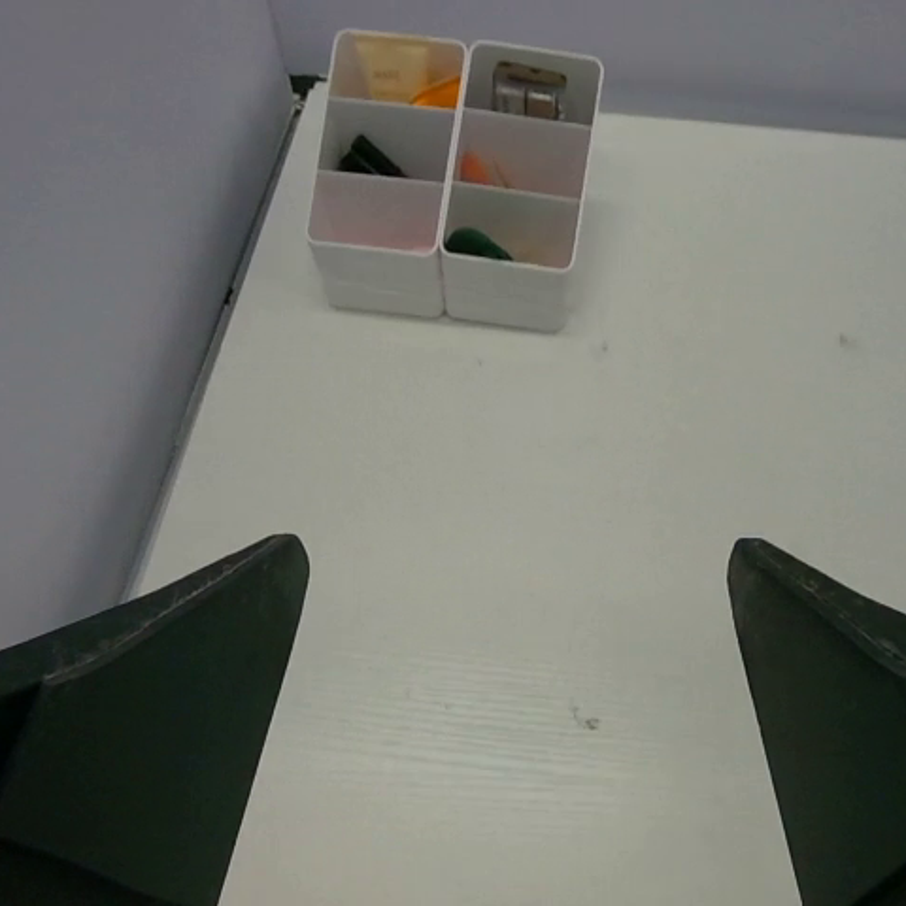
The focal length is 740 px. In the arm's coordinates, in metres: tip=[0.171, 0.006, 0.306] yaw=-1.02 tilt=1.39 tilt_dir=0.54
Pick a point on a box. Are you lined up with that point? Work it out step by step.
Box: at (450, 293)
Spot straight below the gripper: (515, 759)
Error right in the image ≈ -0.056 m
Error up in the image ≈ 0.316 m
Image right, in the arm's axes = (cos(yaw), sin(yaw)) = (cos(-1.02), sin(-1.02)) = (0.523, -0.852)
Image up, in the arm's axes = (-sin(yaw), cos(yaw)) = (0.852, 0.523)
Move = error right · image right + error up · image up = -0.056 · (0.523, -0.852) + 0.316 · (0.852, 0.523) = (0.240, 0.213) m
Goal = tip + move = (0.171, 0.006) + (0.240, 0.213) = (0.411, 0.219) m
Length of the move = √(0.240² + 0.213²) = 0.321 m
Lined up (within 0.02 m)? 0.321 ≥ 0.02, so no
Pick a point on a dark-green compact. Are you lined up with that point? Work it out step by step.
Dark-green compact: at (482, 244)
Spot straight below the gripper: (515, 759)
Error right in the image ≈ -0.033 m
Error up in the image ≈ 0.342 m
Image right, in the arm's axes = (cos(yaw), sin(yaw)) = (cos(-1.02), sin(-1.02)) = (0.523, -0.852)
Image up, in the arm's axes = (-sin(yaw), cos(yaw)) = (0.852, 0.523)
Move = error right · image right + error up · image up = -0.033 · (0.523, -0.852) + 0.342 · (0.852, 0.523) = (0.274, 0.207) m
Goal = tip + move = (0.171, 0.006) + (0.274, 0.207) = (0.445, 0.213) m
Length of the move = √(0.274² + 0.207²) = 0.343 m
Lined up (within 0.02 m)? 0.343 ≥ 0.02, so no
